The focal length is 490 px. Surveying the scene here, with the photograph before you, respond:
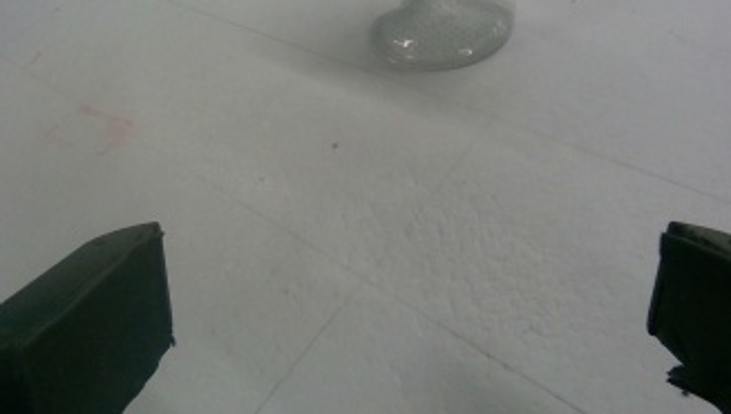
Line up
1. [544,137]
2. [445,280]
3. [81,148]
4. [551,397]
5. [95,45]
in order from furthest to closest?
[95,45], [81,148], [544,137], [445,280], [551,397]

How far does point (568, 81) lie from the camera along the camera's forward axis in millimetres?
214

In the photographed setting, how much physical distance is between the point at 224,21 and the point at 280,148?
0.398 ft

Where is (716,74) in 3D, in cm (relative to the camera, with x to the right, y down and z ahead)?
(14.6, -5.5, 20.2)

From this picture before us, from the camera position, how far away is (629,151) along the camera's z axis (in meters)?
0.19

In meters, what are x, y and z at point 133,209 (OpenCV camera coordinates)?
(-0.101, 0.001, 0.210)

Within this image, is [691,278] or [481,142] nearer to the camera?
[691,278]

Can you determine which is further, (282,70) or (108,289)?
(282,70)

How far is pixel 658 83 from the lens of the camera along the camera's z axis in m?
0.20

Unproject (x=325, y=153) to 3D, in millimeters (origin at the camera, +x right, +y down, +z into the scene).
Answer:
(-18, -23, 213)

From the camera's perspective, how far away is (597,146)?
190mm

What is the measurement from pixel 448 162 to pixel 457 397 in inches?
3.63

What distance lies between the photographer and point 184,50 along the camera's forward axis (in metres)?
0.28

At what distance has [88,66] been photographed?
28.3 centimetres

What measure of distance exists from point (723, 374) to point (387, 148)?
0.491ft

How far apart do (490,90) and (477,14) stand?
0.167 ft

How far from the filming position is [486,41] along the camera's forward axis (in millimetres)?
237

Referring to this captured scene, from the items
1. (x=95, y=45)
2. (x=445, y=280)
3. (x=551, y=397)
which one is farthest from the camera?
(x=95, y=45)

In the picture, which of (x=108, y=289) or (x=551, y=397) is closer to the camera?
(x=108, y=289)

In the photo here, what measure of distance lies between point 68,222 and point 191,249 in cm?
6.4

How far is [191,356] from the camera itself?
16.5 centimetres

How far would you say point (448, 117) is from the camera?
0.21 metres

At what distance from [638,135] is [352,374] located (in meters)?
0.14
